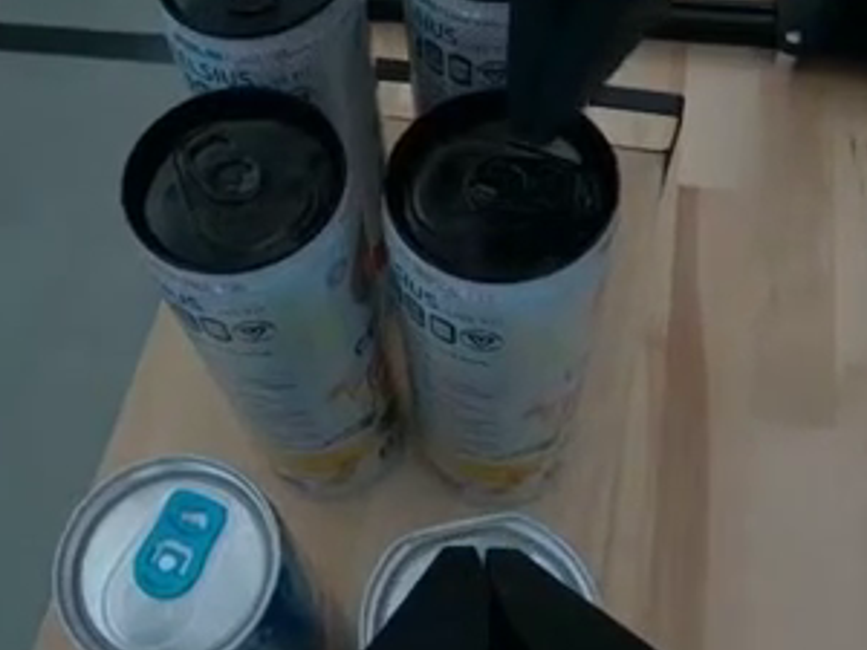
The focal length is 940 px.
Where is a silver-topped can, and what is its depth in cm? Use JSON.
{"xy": [186, 599], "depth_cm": 20.5}
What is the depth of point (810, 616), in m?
0.468
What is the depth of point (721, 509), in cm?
49.3
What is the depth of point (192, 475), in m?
0.218
